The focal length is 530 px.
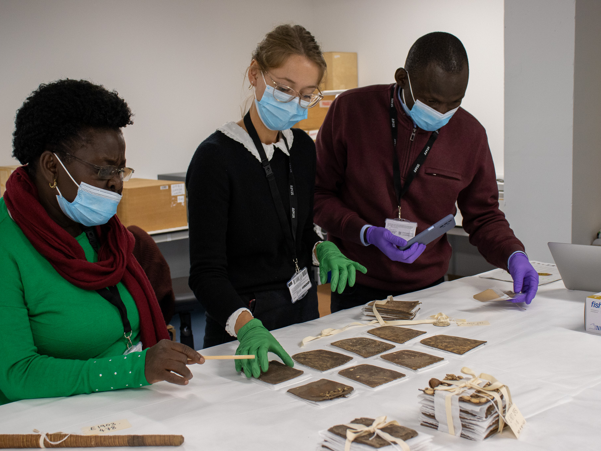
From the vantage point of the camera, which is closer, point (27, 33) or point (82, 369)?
point (82, 369)

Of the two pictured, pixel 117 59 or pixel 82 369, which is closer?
pixel 82 369

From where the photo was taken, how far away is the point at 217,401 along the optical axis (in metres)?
1.17

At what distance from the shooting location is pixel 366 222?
2.04 meters

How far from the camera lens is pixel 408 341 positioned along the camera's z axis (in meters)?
1.48

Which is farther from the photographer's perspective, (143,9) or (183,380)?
(143,9)

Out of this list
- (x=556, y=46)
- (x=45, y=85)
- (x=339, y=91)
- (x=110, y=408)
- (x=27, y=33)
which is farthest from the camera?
(x=339, y=91)

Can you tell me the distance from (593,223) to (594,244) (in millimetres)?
135

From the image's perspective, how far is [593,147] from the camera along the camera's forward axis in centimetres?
290

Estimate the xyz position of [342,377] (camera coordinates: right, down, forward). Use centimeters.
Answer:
(10, 36, 126)

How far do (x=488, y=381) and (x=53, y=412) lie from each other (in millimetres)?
896

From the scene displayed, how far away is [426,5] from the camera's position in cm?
513

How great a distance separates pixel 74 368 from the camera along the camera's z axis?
1205mm

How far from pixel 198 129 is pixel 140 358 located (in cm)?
445

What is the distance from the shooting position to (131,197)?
13.0 ft

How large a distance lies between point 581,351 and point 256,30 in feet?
16.9

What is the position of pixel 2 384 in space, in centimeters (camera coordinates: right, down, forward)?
(-65, 34, 118)

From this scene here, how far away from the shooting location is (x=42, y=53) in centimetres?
439

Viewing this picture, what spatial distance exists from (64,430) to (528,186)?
2.62 m

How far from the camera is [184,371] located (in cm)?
120

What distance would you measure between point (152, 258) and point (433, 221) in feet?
4.63

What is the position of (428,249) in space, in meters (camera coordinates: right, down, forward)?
(0.50, 0.09, 2.07)

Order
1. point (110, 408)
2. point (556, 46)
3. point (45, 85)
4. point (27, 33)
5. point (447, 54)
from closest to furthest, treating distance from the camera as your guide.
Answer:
point (110, 408) < point (45, 85) < point (447, 54) < point (556, 46) < point (27, 33)
